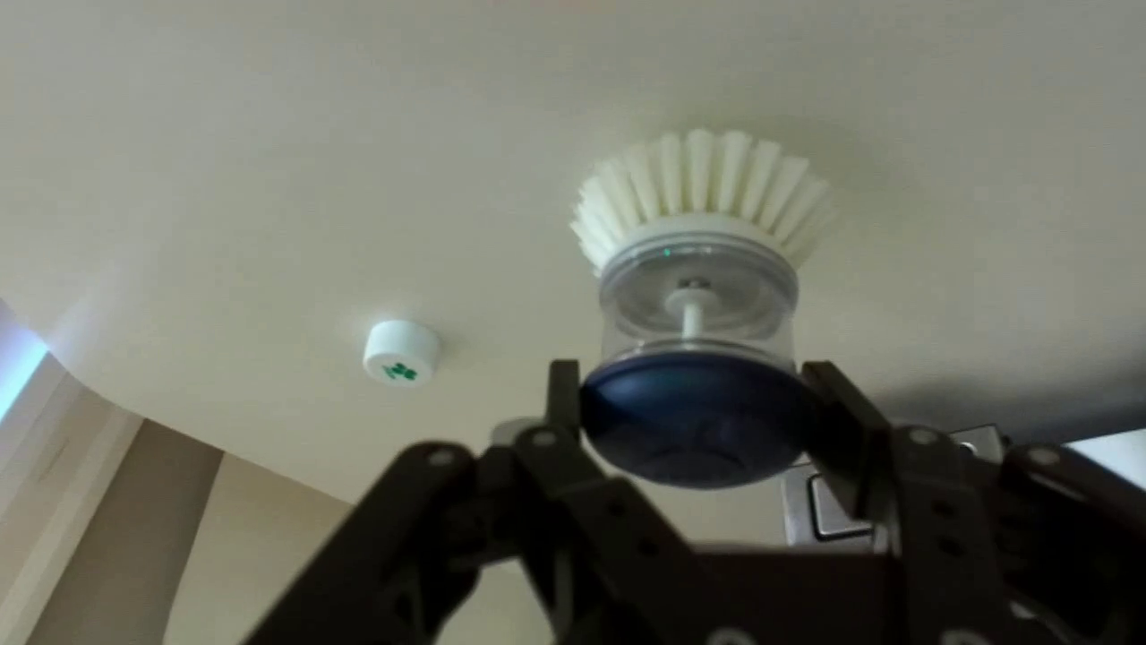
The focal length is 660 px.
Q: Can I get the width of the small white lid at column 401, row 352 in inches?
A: It measures about 1.2 inches.
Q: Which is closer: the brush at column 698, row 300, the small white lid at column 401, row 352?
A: It looks like the brush is nearer.
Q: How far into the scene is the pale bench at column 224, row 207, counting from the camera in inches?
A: 8.8 inches from the camera.
